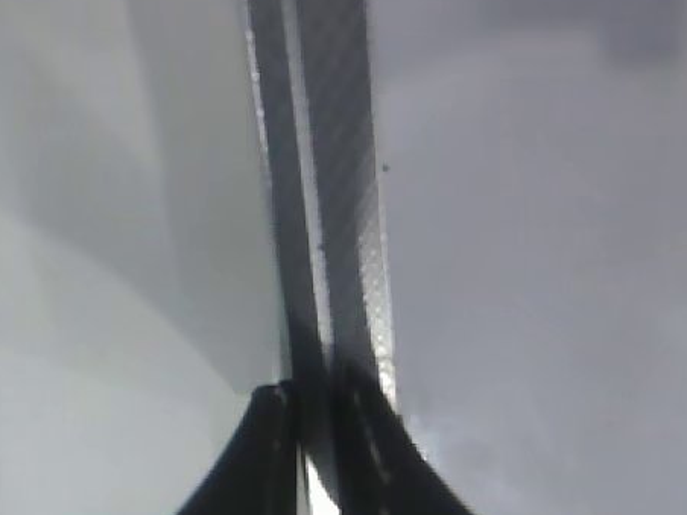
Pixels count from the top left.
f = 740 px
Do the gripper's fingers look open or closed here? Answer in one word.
Closed
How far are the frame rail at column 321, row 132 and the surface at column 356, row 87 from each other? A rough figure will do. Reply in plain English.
Just about 8 mm.
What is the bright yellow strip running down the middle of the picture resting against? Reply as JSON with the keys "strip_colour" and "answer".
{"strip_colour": "dark grey, not bright yellow", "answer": "a pale grey background"}
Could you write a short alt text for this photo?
A blurry close-up of a long, dark grey strip with shiny edges against a pale grey background, with dark gripper fingers at the bottom.
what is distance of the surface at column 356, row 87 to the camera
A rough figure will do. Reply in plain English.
Around 103 mm.
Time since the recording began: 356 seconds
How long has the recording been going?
356 seconds
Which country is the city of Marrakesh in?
Morocco
